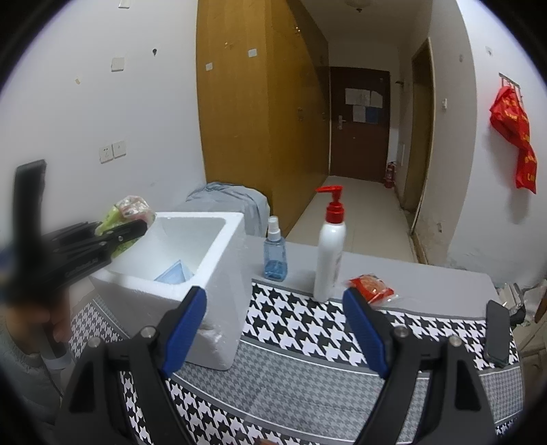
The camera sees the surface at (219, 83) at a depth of 1166 millimetres.
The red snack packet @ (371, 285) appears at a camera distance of 344 millimetres.
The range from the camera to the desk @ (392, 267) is 410 millimetres.
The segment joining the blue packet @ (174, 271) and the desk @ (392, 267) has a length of 435 millimetres.
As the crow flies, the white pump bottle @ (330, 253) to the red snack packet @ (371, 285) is 123 millimetres.
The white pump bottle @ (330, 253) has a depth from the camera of 299 millimetres.
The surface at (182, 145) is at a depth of 1291 millimetres.
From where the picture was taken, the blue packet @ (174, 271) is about 294 millimetres away.
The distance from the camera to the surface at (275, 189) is 1513 millimetres.
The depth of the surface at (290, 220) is 2009 millimetres.
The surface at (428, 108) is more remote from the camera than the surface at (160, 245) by 1303 millimetres.
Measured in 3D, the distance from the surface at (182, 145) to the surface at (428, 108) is 2608 millimetres.
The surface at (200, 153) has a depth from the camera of 1489 millimetres.
